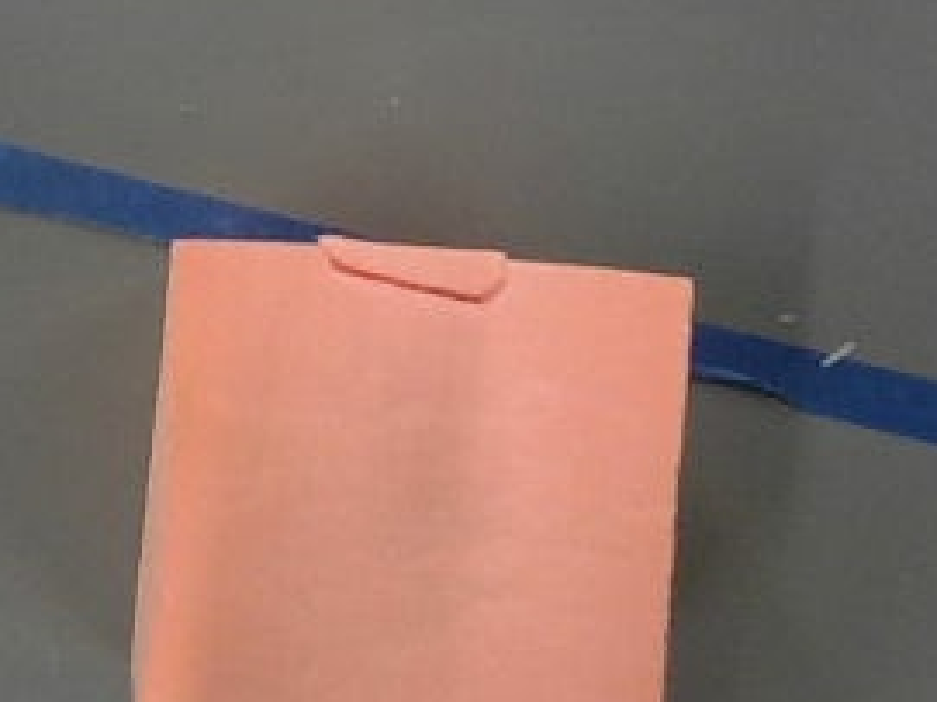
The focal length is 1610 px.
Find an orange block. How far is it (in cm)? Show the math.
Pixel: (406, 541)
Edge pixels: (149, 494), (673, 533)
Size in the image = √((673 − 149)² + (533 − 494)²) = 525 px
Actual size ≈ 6.1 cm
Depth = focal length × actual size ÷ size in the image = 1610 × 6.1 ÷ 525 = 18.7 cm
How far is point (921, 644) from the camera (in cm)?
24.9
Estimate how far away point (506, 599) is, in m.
0.19
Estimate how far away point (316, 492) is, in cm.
18.4
